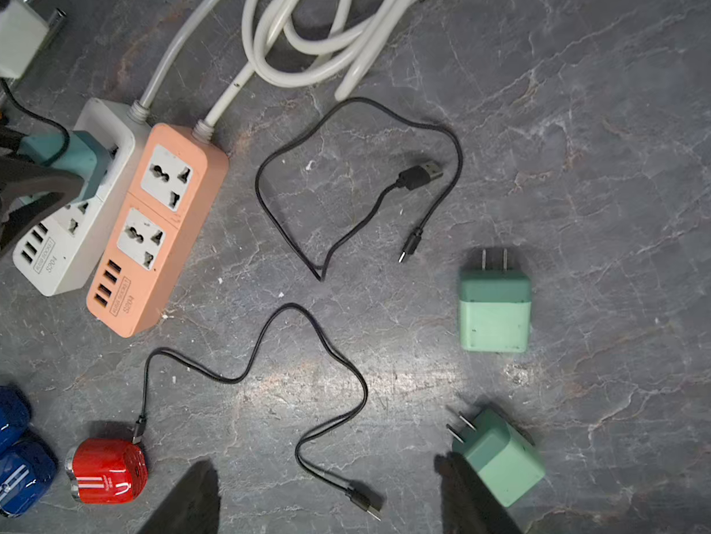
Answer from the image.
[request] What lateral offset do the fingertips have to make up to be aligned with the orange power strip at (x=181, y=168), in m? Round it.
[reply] Left: 0.10 meters.
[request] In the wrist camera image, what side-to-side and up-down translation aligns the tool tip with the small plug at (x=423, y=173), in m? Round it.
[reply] Right: 0.06 meters, then up: 0.03 meters.
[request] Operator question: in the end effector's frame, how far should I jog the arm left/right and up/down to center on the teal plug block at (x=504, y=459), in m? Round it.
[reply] Right: 0.12 meters, then down: 0.13 meters.
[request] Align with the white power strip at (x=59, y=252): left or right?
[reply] Left.
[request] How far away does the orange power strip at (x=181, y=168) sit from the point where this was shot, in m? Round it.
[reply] 0.27 meters.
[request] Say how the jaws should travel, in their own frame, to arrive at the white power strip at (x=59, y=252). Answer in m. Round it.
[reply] Left: 0.22 meters, then down: 0.04 meters, then forward: 0.22 meters.
